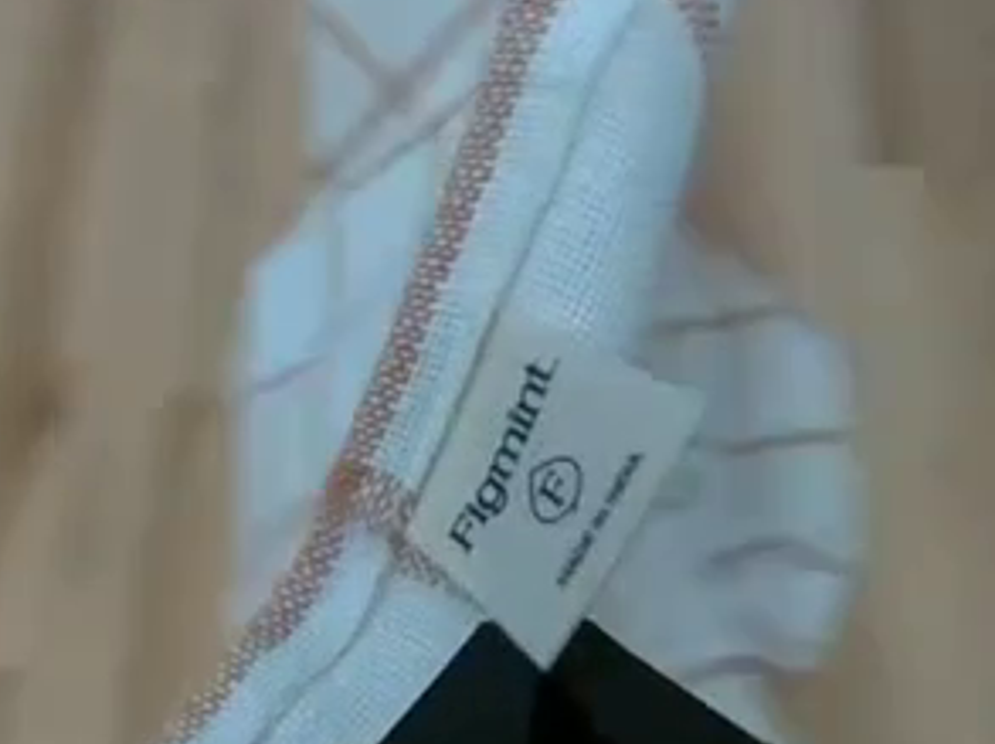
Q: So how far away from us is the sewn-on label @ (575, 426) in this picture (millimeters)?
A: 102 mm.
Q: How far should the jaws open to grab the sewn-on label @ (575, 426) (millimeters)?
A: Something like 19 mm.
